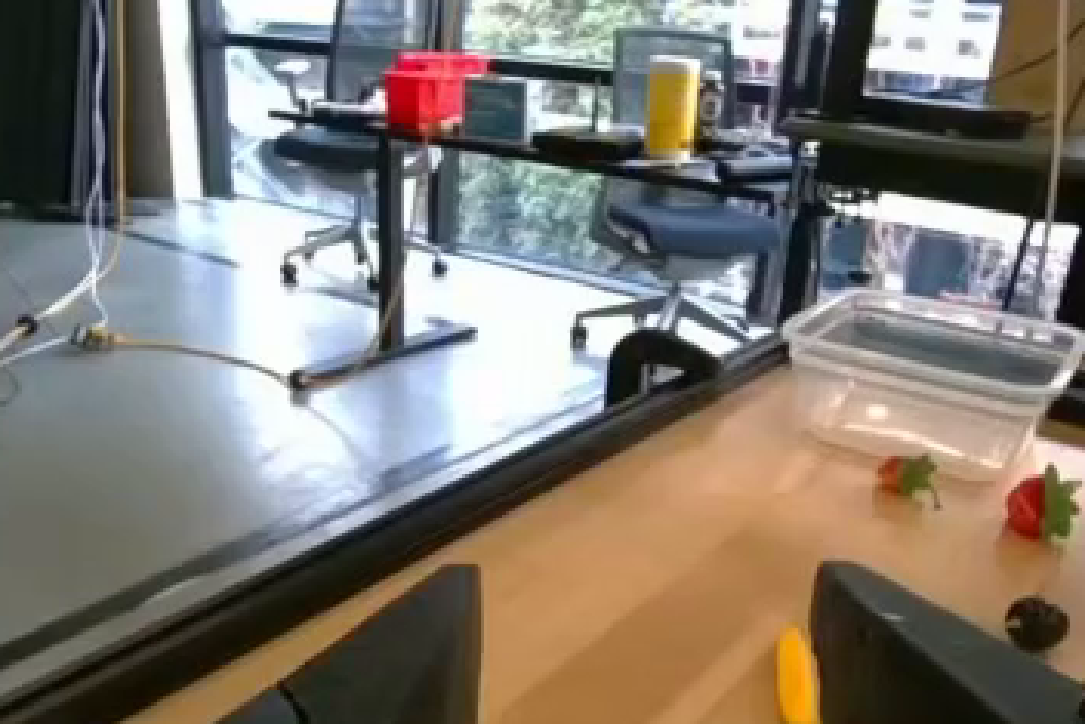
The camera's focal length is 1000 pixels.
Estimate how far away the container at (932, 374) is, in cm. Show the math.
Actual size ≈ 14.5 cm
Edge pixels: (794, 354), (1044, 409)
Size in the image = √((1044 − 794)² + (409 − 354)²) = 256 px
Depth = focal length × actual size / size in the image = 1000 × 14.5 / 256 = 56.6 cm
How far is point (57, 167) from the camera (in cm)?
441.2
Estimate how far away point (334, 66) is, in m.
3.638
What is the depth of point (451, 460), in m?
2.572
